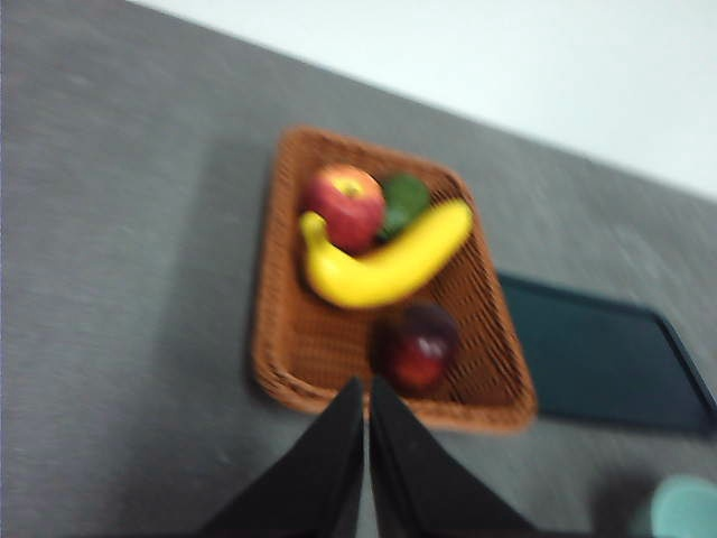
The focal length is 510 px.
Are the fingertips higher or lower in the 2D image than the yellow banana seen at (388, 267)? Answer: The fingertips are lower in the 2D image.
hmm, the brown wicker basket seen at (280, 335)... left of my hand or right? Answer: Left.
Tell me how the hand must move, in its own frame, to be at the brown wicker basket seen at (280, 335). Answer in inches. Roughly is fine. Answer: Left: 2 inches, down: 3 inches and forward: 7 inches.
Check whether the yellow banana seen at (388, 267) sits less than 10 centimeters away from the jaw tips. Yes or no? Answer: No.
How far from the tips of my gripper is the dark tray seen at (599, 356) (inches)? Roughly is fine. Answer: 18 inches.
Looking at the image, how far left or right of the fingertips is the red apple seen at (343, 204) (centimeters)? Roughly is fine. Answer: Left: 2 centimeters.
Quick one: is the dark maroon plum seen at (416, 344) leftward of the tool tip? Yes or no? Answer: No.
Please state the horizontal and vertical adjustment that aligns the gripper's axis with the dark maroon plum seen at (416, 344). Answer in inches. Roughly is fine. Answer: Right: 1 inch and down: 4 inches.
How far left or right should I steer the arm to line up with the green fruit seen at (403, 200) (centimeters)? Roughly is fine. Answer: Right: 3 centimeters.
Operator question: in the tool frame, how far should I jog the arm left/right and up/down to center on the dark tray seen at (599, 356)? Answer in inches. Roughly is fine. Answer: You'd move 9 inches right and 7 inches down.
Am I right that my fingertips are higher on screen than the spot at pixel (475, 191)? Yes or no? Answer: No.
